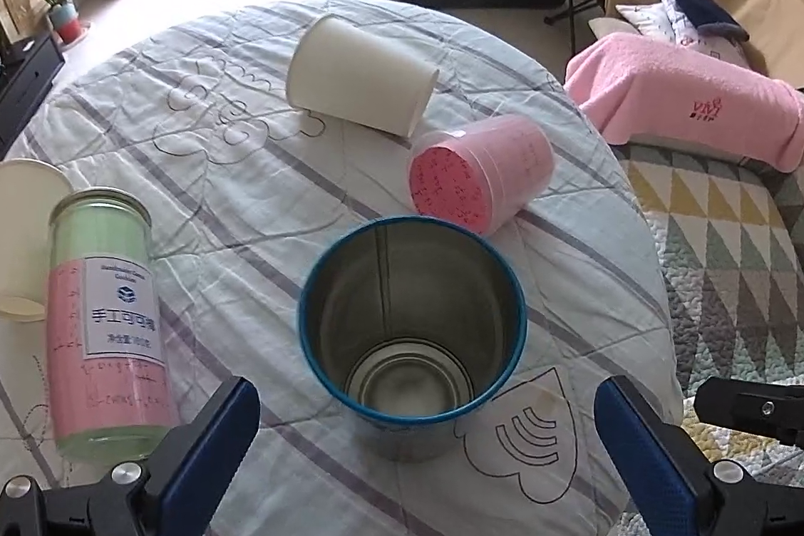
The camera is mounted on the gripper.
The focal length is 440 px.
Q1. Moving a pointer leftward across the image, is the pink cup at pixel x=470, y=175 reached after the white cup at pixel x=348, y=73?
A1. No.

Q2. When the pink cup at pixel x=470, y=175 is pulled away from the white cup at pixel x=348, y=73, which side of the pink cup at pixel x=470, y=175 goes last, right or left?
A2. Left.

